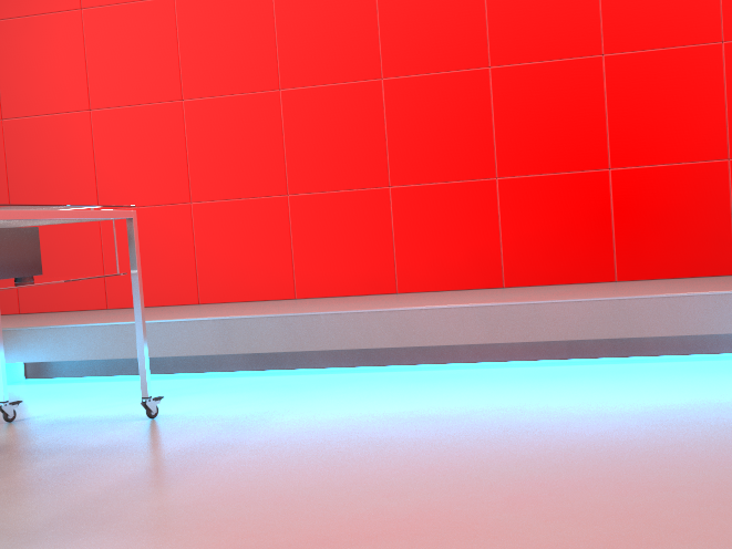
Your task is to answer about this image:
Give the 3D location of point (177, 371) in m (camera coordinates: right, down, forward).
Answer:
(-0.81, 0.42, 4.24)

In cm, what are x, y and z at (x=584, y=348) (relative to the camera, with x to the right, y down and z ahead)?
(85, 29, 380)

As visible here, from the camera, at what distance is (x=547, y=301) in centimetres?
363

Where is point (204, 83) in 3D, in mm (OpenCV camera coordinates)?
(-781, -923, 4767)

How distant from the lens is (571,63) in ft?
14.2

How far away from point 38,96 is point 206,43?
37.1 inches

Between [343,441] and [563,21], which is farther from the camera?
[563,21]

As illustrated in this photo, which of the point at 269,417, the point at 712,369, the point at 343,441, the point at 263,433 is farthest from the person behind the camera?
the point at 712,369

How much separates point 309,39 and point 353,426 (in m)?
2.38

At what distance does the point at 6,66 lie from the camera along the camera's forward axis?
16.5 ft

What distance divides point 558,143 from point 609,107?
0.87 ft

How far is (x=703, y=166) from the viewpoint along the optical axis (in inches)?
166

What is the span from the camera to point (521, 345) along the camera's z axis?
3866 millimetres

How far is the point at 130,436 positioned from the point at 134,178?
88.1 inches

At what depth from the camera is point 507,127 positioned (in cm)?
442

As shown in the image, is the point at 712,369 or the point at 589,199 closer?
the point at 712,369

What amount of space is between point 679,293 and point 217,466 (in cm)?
188

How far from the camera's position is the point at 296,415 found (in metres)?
3.06

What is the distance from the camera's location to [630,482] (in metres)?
2.03

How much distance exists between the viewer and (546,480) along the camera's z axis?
2089 millimetres

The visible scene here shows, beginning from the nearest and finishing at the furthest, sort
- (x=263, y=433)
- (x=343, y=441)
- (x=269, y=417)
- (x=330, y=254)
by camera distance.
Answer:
(x=343, y=441) → (x=263, y=433) → (x=269, y=417) → (x=330, y=254)

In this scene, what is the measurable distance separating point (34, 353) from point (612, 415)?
8.38ft

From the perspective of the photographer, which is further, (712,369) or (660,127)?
(660,127)
